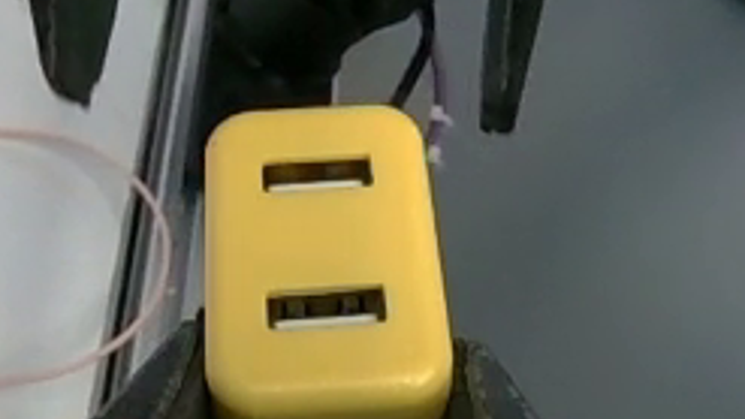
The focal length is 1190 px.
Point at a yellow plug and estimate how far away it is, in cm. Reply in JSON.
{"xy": [327, 324], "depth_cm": 12.3}
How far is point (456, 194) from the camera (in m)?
0.635
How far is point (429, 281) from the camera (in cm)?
12.7
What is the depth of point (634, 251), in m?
0.698
